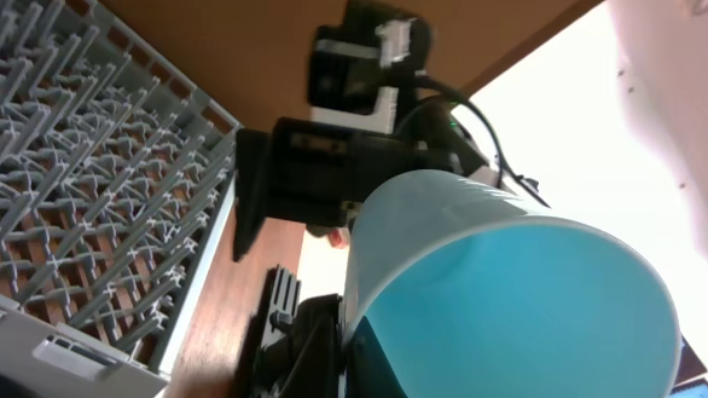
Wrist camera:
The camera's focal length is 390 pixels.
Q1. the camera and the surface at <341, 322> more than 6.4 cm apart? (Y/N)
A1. Y

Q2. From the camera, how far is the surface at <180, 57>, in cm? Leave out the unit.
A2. 74.3

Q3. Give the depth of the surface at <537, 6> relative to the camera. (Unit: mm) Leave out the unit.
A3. 636

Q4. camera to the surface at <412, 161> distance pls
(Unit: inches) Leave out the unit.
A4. 9.9

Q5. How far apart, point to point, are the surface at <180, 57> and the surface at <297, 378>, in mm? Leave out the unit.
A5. 811

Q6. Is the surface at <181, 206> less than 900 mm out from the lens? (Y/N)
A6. Y

